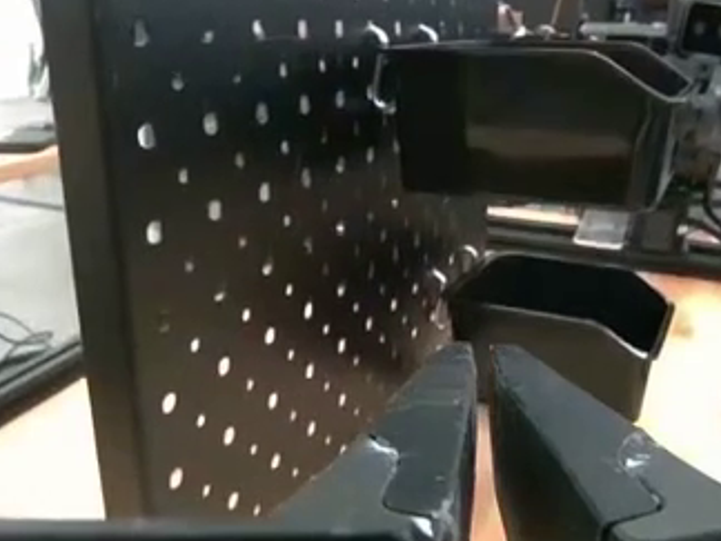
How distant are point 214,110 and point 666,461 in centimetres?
20.2

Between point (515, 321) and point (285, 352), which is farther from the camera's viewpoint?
point (515, 321)

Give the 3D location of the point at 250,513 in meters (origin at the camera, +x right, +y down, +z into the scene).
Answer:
(-0.043, 0.095, 0.290)

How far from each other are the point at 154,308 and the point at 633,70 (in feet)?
0.774

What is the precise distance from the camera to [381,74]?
0.338 metres

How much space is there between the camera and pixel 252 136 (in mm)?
260

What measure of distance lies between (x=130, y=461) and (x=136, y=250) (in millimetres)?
68

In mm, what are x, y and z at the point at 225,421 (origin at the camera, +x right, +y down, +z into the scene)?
(-48, 55, 270)

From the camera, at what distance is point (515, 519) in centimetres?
9.0

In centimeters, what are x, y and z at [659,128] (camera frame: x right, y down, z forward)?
(12.8, -6.1, 29.5)

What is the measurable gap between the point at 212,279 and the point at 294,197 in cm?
5.6

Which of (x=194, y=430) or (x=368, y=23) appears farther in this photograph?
(x=368, y=23)

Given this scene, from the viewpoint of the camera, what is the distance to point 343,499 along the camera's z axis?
62 mm

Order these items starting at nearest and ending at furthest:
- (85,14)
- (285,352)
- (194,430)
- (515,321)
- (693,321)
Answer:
(85,14)
(194,430)
(285,352)
(515,321)
(693,321)

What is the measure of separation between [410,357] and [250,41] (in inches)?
9.02

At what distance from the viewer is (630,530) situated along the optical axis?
5.6 cm

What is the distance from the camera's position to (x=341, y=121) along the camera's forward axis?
0.315 metres

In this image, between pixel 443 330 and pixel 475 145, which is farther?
pixel 443 330

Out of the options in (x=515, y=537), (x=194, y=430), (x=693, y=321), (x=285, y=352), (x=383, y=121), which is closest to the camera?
(x=515, y=537)

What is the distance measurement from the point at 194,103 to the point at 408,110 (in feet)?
0.435

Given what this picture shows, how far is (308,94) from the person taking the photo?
11.35 inches

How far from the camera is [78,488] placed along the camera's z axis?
412 mm

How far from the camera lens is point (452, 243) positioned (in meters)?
0.469
